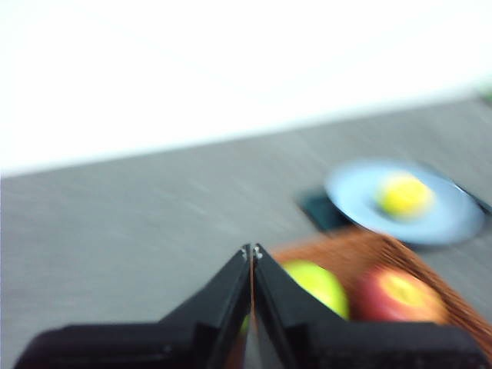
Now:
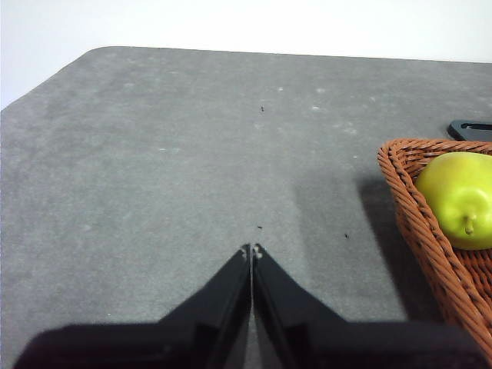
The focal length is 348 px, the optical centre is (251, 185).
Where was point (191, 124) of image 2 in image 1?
[84, 261]
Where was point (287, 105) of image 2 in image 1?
[171, 211]
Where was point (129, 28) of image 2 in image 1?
[2, 159]
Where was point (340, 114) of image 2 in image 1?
[216, 209]
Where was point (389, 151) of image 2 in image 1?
hidden
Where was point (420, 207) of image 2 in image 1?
hidden
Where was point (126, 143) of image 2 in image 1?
[25, 305]
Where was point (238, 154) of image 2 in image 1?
[133, 284]
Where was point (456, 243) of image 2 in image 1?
hidden
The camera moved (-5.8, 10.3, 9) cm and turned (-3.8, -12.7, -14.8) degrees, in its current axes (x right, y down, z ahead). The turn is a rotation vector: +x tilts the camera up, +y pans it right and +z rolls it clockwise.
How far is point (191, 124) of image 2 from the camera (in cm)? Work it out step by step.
In image 1: (84, 261)
Lens distortion: small
Without the rotation = (84, 261) rotated by (3.8, 12.7, 14.8) degrees = (162, 201)
Parallax in y = 201 − 124 = 77 px
Pixels from centre = 201 − 185 = 16 px
Depth = (focal length × move down − pixels from centre × move ahead) / parallax = (348 × 10.3 − 16 × 9) / 77 = (3584.4 − 144) / 77 = 3440.4 / 77 = 44.7 cm
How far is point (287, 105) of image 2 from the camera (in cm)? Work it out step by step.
In image 1: (171, 211)
Lens distortion: small
Without the rotation = (171, 211) rotated by (3.8, 12.7, 14.8) degrees = (248, 177)
Parallax in y = 177 − 105 = 72 px
Pixels from centre = 177 − 185 = -8 px
Depth = (focal length × move down − pixels from centre × move ahead) / parallax = (348 × 10.3 − (-8) × 9) / 72 = (3584.4 − (-72)) / 72 = 3656.4 / 72 = 50.8 cm
